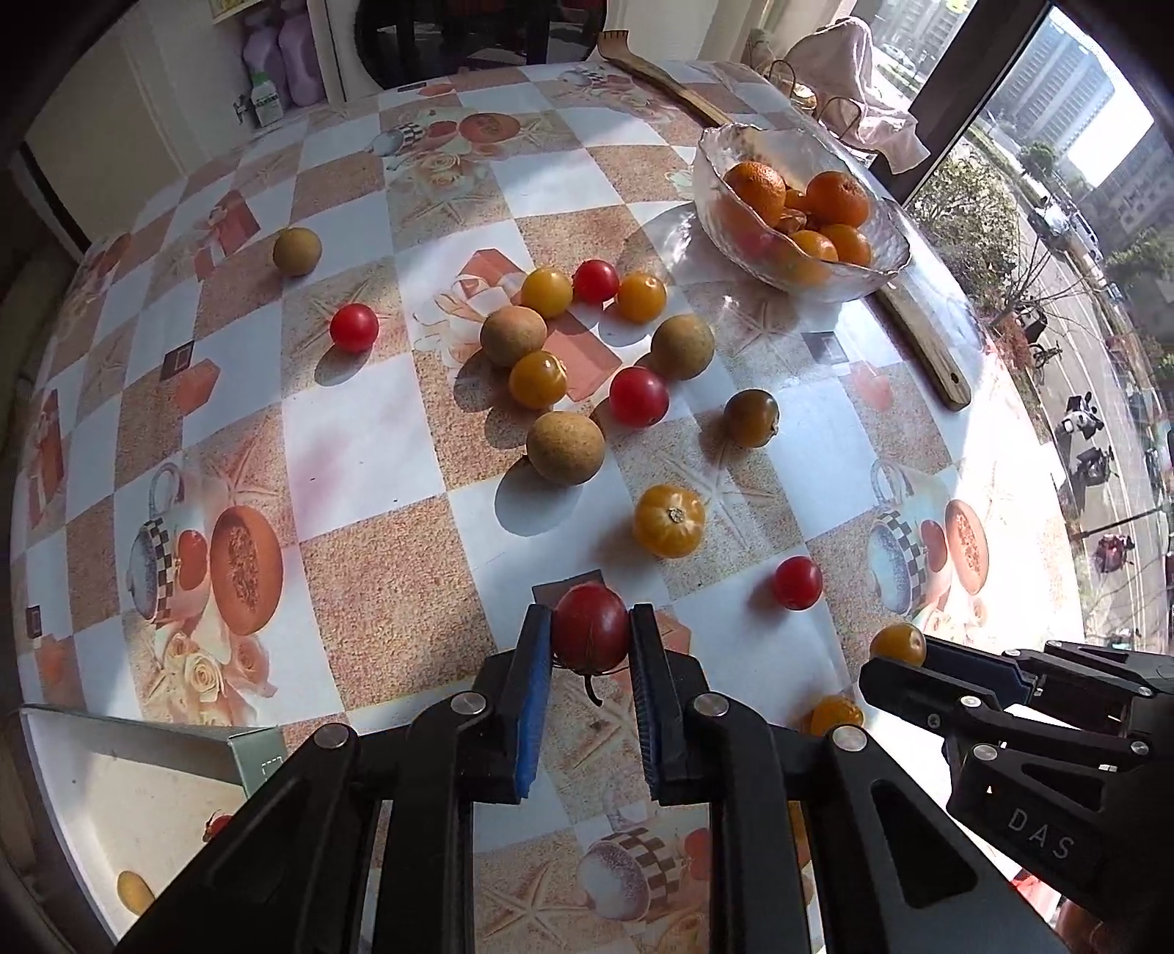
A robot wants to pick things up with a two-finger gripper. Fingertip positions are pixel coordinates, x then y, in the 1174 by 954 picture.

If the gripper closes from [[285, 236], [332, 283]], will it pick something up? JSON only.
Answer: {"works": true}

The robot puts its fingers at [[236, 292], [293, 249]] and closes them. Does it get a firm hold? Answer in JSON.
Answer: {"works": false, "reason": "finger_hits_object"}

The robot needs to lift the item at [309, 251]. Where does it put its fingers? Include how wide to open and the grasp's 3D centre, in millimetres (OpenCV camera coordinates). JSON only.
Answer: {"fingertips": [[261, 278], [344, 244]], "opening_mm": 50, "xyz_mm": [-150, -124, 175]}

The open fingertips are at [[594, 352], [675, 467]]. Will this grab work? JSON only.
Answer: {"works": true}

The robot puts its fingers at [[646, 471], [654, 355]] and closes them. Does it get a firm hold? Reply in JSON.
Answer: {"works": false, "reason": "blocked"}

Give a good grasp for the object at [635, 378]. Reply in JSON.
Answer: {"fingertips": [[593, 367], [677, 445]]}

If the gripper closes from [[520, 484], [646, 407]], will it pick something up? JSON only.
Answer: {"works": false, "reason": "misses"}

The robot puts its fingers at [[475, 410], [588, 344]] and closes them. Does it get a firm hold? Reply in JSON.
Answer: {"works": true}

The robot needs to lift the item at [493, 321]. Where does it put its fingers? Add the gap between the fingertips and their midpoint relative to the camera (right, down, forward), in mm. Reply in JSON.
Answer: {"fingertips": [[476, 395], [578, 341]], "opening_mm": 47, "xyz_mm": [-24, -53, 172]}

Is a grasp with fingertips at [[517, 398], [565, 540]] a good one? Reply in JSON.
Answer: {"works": false, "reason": "blocked"}

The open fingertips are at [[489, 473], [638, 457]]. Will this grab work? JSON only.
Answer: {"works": true}

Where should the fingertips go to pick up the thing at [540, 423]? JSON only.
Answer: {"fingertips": [[497, 448], [628, 469]]}

